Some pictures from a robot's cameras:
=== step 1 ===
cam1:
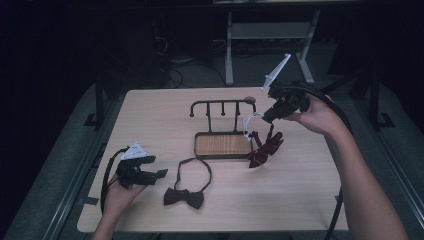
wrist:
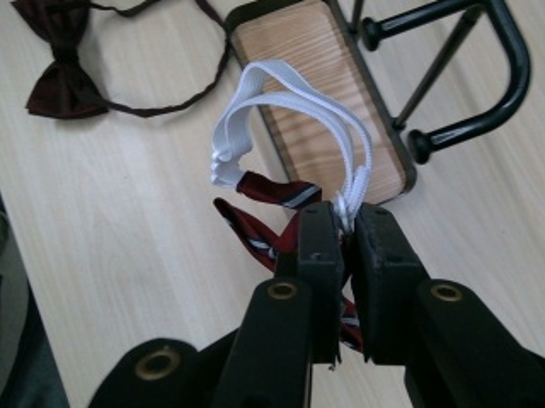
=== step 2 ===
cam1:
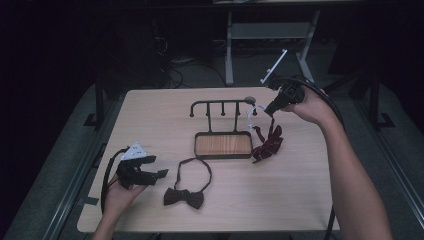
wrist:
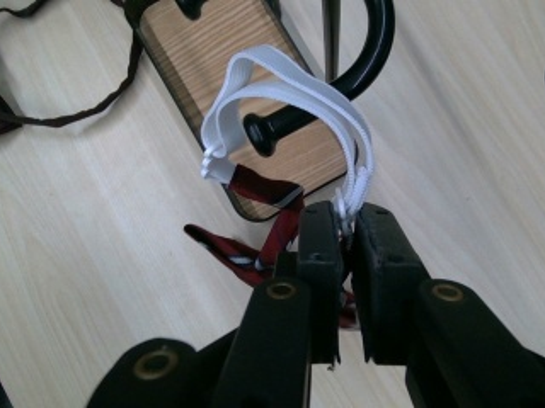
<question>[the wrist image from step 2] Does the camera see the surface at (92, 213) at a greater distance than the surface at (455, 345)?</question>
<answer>yep</answer>
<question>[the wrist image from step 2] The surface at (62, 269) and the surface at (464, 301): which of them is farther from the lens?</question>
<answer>the surface at (62, 269)</answer>
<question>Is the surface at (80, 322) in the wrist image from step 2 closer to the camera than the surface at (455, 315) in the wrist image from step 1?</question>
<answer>nope</answer>
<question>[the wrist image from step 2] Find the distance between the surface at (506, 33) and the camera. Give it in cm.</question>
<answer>about 28.6 centimetres</answer>
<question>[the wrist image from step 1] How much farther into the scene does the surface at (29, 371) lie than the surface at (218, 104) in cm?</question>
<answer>about 6.7 centimetres</answer>
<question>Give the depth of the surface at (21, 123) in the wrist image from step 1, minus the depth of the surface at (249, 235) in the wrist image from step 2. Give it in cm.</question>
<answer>4.5 centimetres</answer>
